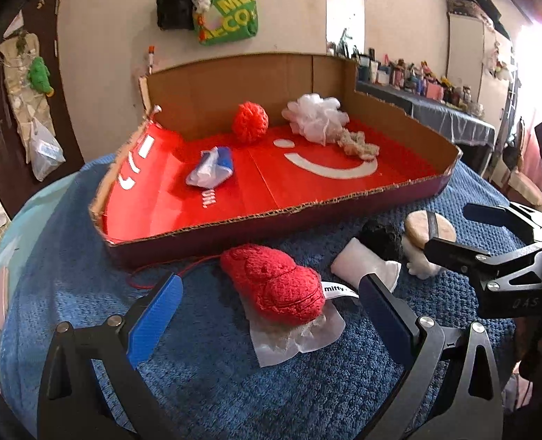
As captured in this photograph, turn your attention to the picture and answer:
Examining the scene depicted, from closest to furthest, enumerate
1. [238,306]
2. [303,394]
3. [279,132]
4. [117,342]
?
[117,342] → [303,394] → [238,306] → [279,132]

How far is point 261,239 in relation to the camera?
0.161 metres

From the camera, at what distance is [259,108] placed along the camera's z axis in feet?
0.890

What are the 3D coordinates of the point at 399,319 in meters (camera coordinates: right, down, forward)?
(0.050, 0.039, 0.066)

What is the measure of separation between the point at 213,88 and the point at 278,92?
109mm

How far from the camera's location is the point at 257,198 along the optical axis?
0.207 m

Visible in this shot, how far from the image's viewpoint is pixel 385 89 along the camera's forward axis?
830mm

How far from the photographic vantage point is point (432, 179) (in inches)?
6.58

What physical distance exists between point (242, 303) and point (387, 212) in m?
0.160

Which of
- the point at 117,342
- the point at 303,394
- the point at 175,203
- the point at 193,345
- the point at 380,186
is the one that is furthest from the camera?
the point at 380,186

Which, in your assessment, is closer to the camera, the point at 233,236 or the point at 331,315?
the point at 331,315

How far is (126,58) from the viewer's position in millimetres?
743

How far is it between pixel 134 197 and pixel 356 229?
0.678 ft

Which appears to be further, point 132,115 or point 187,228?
point 132,115

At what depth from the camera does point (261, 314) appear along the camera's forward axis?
0.105m

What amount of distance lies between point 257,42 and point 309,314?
1315 millimetres

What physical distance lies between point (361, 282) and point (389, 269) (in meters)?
0.042

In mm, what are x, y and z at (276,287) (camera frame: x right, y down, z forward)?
(3, 35, 108)

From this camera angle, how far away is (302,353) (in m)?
0.108

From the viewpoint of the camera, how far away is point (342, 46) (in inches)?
38.64

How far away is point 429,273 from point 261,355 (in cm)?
13.4

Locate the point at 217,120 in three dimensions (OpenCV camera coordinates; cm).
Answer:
(-8.9, -16.5, 32.3)

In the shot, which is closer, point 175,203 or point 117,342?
point 117,342
